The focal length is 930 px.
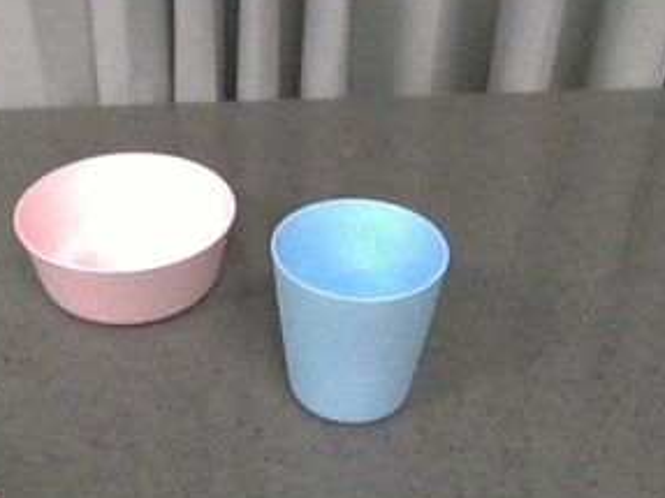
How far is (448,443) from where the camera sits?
0.428 metres

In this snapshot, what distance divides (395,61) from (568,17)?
13.8 cm

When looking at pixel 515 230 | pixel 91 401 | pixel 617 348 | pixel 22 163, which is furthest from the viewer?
pixel 22 163

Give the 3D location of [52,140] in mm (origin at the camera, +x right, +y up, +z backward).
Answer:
(-207, 80, -662)

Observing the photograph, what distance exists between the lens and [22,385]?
0.441m

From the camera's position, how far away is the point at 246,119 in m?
0.708

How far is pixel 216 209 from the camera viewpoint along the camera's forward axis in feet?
1.722

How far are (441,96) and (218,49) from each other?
183 mm

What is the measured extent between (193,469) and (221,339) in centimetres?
9.1

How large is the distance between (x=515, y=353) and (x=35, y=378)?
0.798ft

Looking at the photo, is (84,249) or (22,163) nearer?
(84,249)

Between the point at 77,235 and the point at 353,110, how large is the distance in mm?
274

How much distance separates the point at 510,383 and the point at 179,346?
0.167m

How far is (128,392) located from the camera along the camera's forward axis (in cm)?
44.1

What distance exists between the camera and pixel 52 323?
483 mm

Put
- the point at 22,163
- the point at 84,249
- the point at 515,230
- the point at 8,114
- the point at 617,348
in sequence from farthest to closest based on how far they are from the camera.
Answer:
the point at 8,114 > the point at 22,163 > the point at 515,230 > the point at 84,249 > the point at 617,348

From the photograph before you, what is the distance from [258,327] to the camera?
1.611ft

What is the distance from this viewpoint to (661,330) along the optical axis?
1.674 feet

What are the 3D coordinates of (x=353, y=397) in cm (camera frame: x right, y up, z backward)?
(0.9, -6.7, -42.1)

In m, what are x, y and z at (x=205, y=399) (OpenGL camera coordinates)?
(-0.062, -0.073, -0.442)

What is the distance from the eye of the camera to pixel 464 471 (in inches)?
16.33

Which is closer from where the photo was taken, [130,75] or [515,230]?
[515,230]

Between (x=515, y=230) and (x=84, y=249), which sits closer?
(x=84, y=249)
